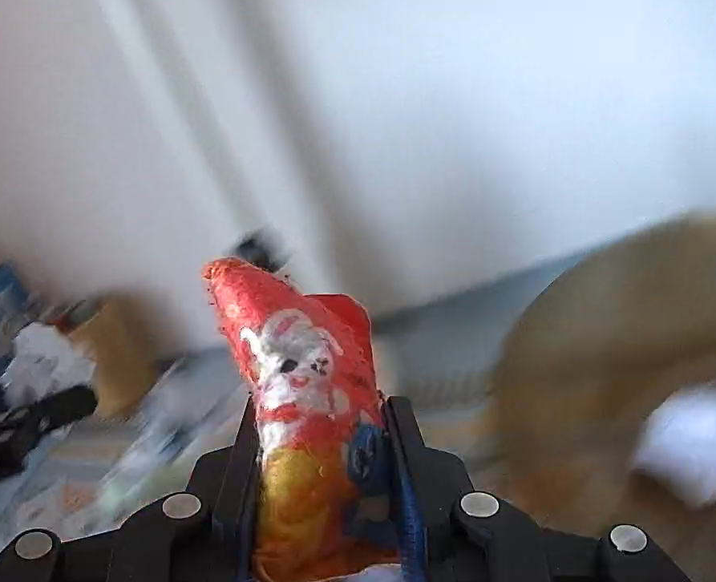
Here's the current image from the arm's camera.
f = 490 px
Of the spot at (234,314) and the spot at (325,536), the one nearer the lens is the spot at (325,536).
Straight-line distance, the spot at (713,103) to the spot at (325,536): 38.7 cm.
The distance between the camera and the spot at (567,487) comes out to 23.8 cm.
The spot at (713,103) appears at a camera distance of 28.3 cm.
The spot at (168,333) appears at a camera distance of 53.6 cm.
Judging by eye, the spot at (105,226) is 47.8 cm from the camera.
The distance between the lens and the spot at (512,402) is 27.0 cm.
